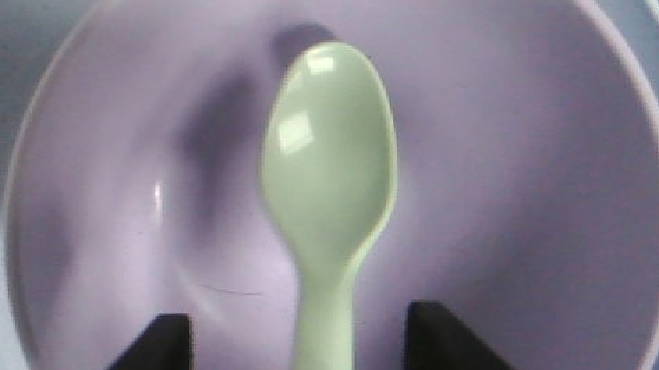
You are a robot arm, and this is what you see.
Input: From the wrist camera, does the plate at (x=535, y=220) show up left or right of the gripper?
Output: Right.
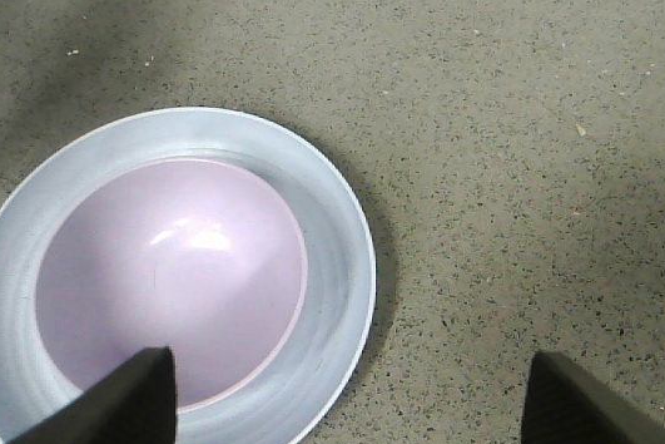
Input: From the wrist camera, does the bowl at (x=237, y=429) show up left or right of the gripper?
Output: Left.
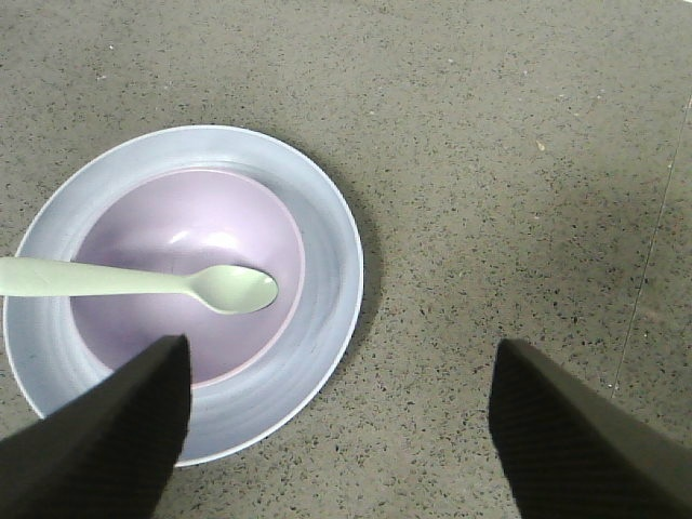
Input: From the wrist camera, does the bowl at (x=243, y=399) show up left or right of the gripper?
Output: Left.
